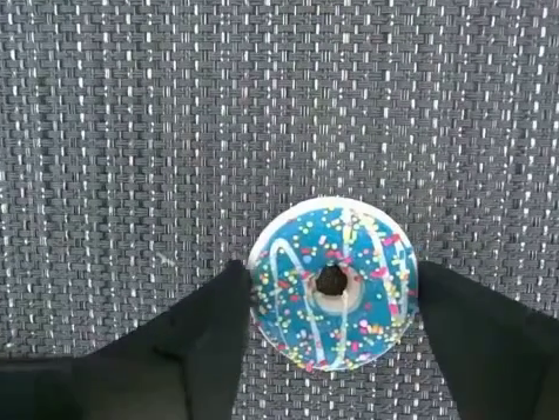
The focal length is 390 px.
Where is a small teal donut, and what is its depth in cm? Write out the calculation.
Pixel: (332, 331)
Endpoints: (325, 198), (343, 369)
Size in pixels = √((343 − 325)² + (369 − 198)²) = 172 px
Real size ≈ 4.6 cm
Distance from the camera = focal length × real size / size in pixels = 390 × 4.6 / 172 = 10.4 cm
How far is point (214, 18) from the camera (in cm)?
10.8
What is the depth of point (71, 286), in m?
0.119
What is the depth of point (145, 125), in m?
0.112
